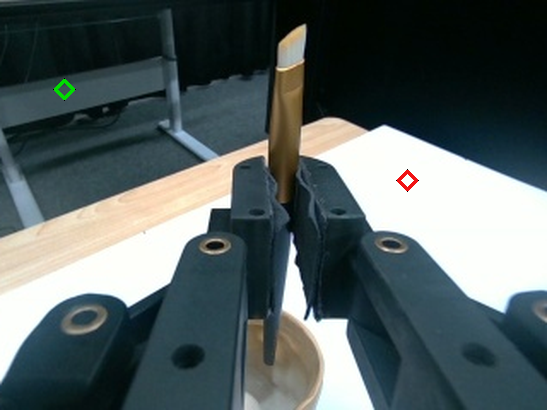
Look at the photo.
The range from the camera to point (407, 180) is 457 millimetres.
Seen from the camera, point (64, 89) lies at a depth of 1447 millimetres.
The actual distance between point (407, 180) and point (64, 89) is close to 1478 millimetres.
